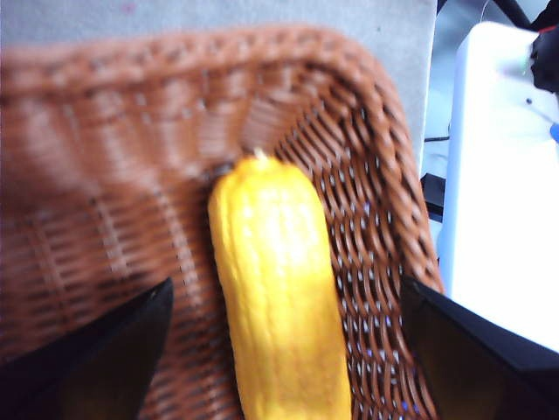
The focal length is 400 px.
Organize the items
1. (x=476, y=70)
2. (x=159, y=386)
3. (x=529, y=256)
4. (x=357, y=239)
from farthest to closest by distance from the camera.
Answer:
(x=476, y=70) → (x=529, y=256) → (x=159, y=386) → (x=357, y=239)

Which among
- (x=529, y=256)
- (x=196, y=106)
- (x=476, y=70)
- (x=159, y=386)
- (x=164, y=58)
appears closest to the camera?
(x=164, y=58)

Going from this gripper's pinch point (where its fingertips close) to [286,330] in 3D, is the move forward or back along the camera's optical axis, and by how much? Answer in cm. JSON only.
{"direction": "forward", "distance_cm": 3.6}

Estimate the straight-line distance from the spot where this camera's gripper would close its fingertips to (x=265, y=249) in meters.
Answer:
0.039

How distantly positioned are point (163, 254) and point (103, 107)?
0.089 metres

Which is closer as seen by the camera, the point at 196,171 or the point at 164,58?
the point at 164,58

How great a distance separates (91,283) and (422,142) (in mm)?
242

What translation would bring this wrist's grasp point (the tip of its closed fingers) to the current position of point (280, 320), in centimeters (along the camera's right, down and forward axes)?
(-0.2, 2.0, 3.6)

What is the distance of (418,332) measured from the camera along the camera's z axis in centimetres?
11.5

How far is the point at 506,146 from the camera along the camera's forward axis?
12.34 inches

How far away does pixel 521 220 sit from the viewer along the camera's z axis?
30.2 cm

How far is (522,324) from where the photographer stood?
285 millimetres

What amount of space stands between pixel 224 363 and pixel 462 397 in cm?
14.0

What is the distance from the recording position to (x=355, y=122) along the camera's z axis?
16.3 cm

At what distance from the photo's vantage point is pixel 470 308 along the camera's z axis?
28.3 centimetres

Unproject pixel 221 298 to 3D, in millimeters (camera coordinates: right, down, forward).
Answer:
(-34, 47, 211)

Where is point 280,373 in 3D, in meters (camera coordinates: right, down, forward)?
(-0.002, 0.069, 0.169)

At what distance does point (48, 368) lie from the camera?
0.256ft

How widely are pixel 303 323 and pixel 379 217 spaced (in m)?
0.056

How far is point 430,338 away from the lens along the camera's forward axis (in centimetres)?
10.9

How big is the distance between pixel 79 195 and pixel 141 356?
0.112 meters

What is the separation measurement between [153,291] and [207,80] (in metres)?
0.073

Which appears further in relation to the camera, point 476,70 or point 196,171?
point 476,70

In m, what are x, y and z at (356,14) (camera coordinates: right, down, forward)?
(0.059, -0.166, 0.337)

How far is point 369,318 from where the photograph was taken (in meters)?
0.176

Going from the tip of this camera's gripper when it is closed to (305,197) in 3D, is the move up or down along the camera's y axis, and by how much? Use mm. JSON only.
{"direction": "up", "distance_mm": 33}

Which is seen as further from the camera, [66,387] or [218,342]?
[218,342]
